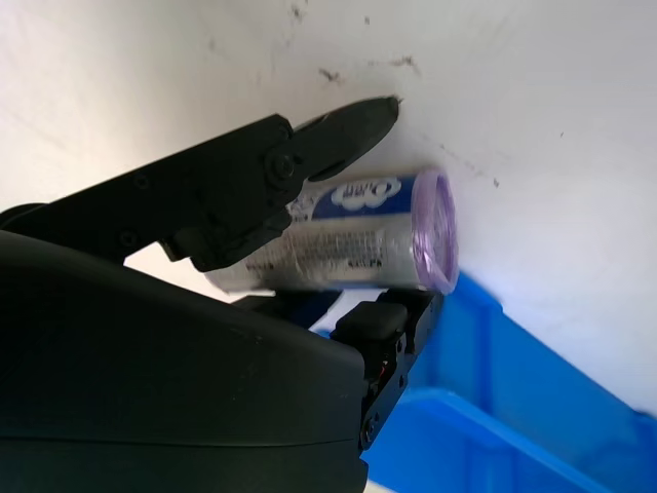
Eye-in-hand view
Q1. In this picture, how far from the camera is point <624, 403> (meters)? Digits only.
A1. 0.26

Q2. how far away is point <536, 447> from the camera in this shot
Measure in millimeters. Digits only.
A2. 181

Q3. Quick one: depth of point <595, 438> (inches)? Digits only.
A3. 8

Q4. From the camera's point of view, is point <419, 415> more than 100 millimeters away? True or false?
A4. true

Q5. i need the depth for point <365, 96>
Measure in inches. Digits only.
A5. 6

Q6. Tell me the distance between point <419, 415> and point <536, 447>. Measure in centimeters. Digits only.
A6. 16

